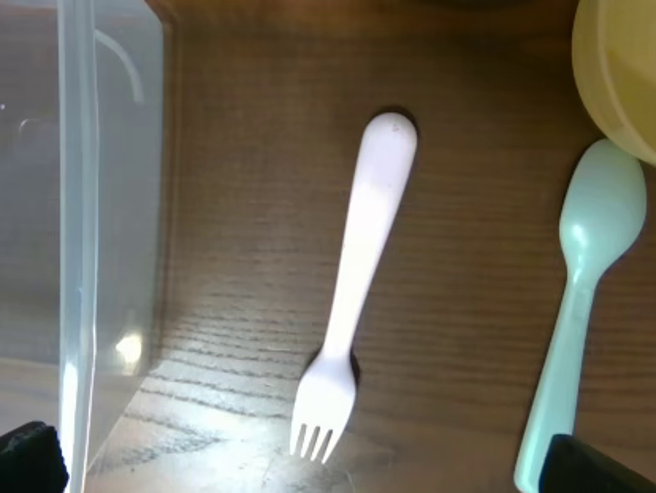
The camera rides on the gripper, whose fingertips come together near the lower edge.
- How far away along the pointing direction is the pale mint-green plastic spoon from the gripper fingertips?
[1] 89 mm [2] 127 mm [3] 180 mm
- 2
- Could you estimate how far the white fork is from the fingertips of the gripper?
[1] 264 mm [2] 524 mm [3] 133 mm
- 3
- In which direction and by how much should the end effector translate sideways to align with the pale mint-green plastic spoon?
[1] right: 122 mm [2] left: 122 mm
- 1
